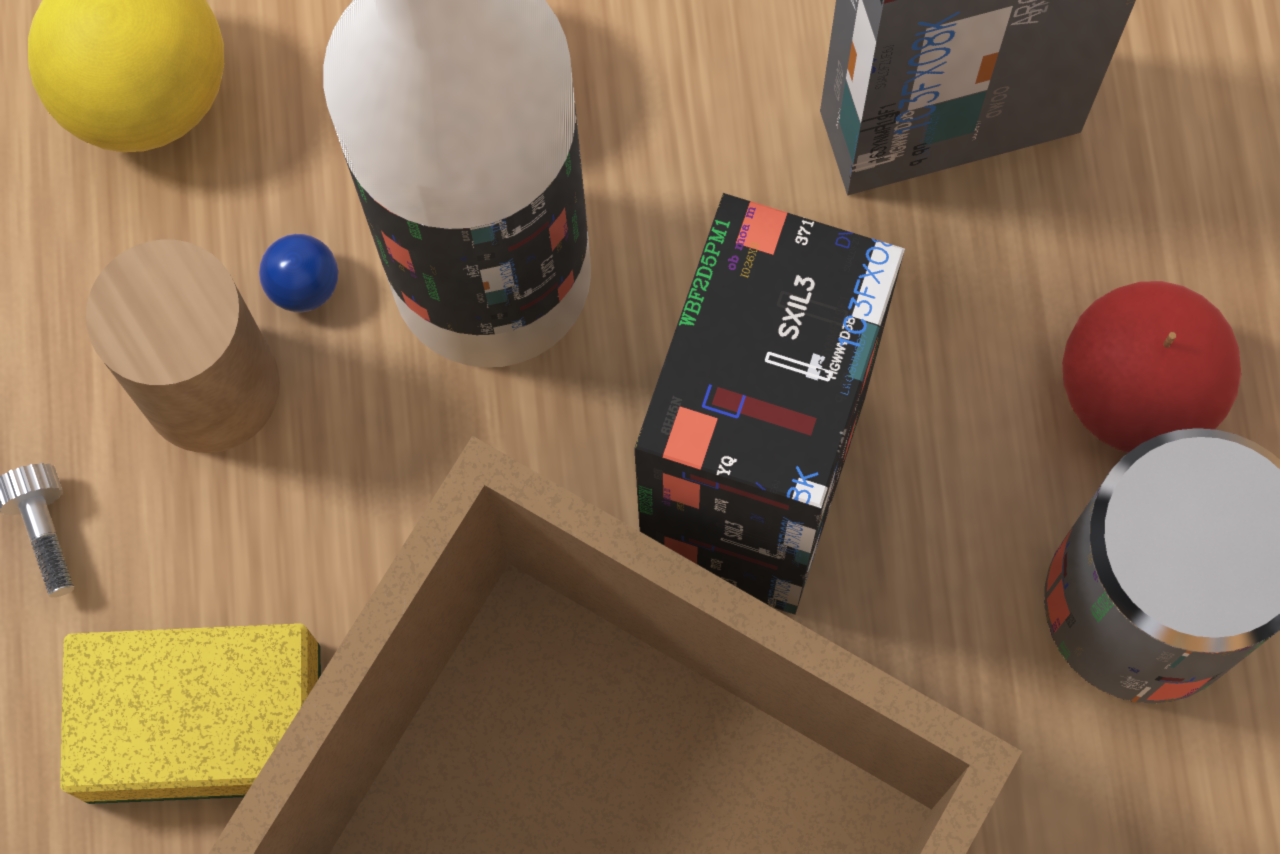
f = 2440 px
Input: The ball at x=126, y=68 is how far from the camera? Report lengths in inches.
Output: 34.6 inches
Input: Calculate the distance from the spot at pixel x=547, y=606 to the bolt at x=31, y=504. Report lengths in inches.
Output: 7.5 inches
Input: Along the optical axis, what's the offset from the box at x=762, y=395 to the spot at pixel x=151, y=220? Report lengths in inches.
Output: 7.7 inches
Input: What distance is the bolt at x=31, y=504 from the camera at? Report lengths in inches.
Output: 34.9 inches
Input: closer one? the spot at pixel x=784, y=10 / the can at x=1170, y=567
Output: the can at x=1170, y=567
